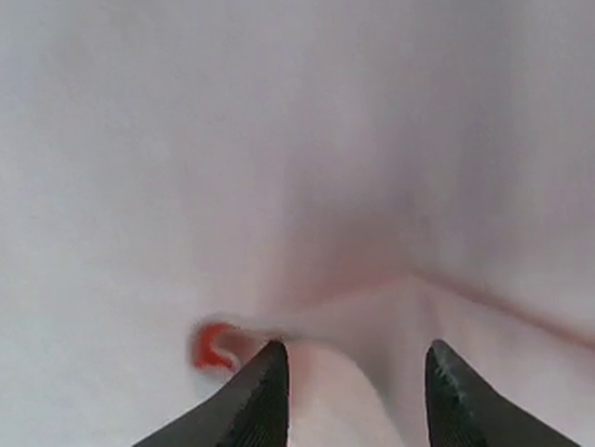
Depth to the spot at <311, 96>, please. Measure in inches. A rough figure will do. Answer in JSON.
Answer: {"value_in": 6}
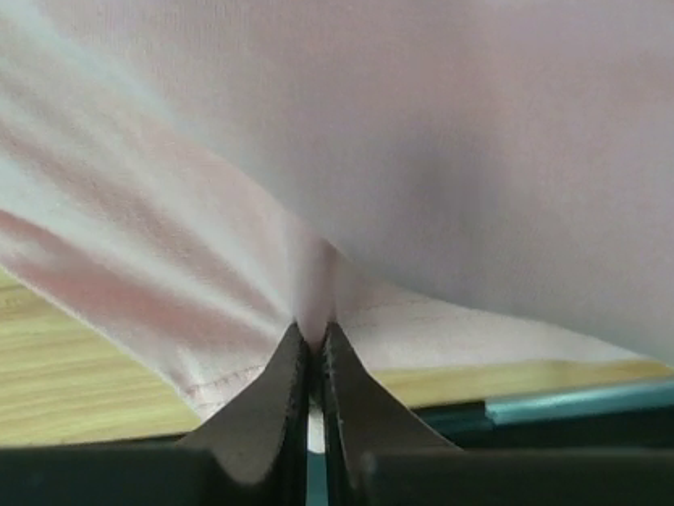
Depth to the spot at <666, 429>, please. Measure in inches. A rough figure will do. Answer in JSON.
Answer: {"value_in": 7}
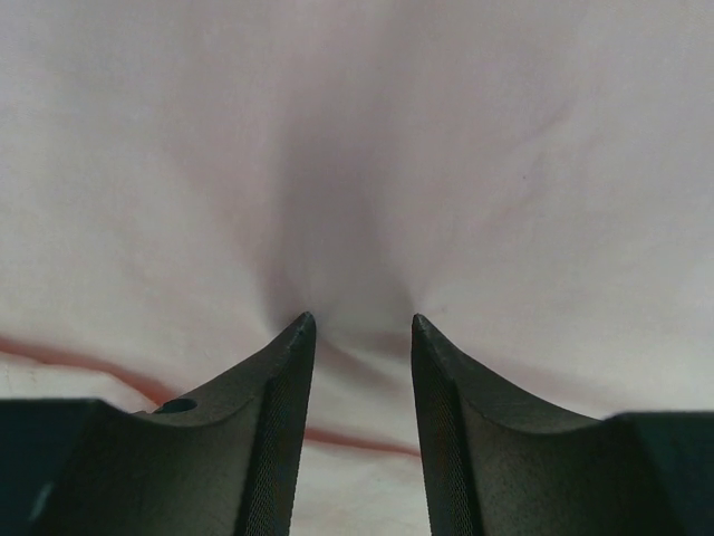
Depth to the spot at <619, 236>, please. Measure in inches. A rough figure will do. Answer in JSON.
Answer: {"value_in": 6}
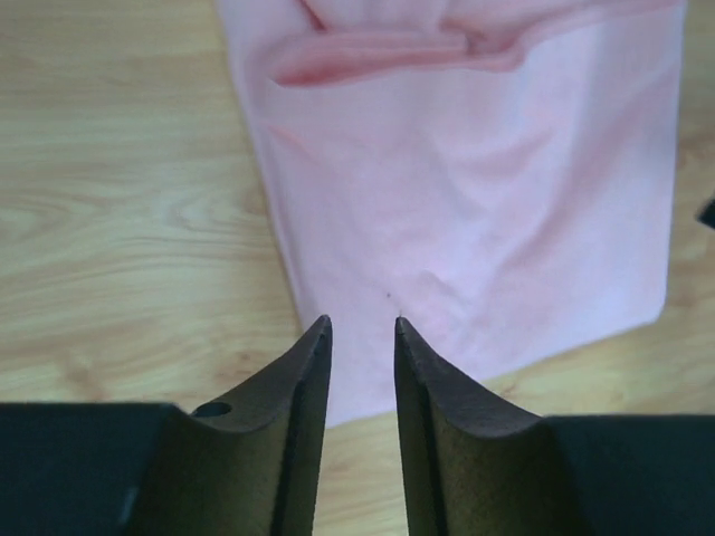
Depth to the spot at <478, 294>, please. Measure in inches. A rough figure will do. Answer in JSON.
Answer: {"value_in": 11}
